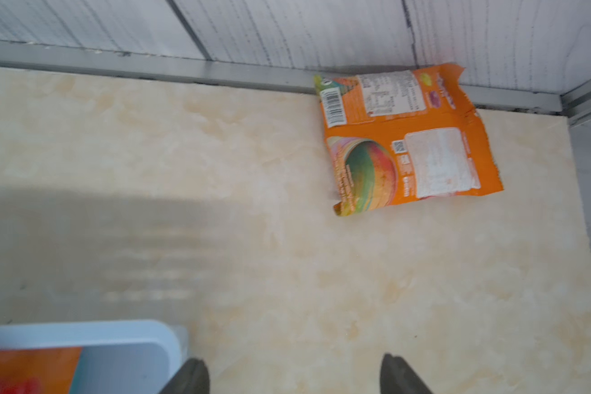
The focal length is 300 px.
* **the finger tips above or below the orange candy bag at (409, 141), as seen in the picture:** below
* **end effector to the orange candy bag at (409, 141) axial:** 21.3 cm
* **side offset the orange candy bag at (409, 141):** right 10.4 cm
